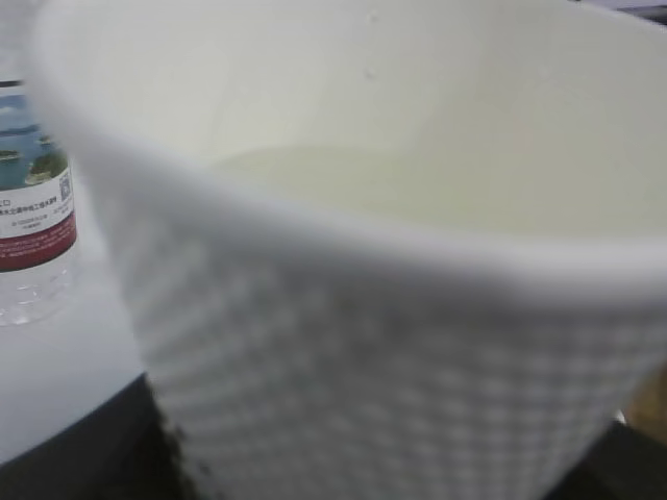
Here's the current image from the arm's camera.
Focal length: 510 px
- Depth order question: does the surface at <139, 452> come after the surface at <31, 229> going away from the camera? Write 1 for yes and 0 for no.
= 0
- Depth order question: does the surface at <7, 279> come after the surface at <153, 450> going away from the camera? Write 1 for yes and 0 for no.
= 1
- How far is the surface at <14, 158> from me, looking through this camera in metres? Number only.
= 0.245
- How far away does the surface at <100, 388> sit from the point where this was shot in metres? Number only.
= 0.228
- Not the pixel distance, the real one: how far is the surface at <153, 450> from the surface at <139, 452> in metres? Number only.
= 0.005
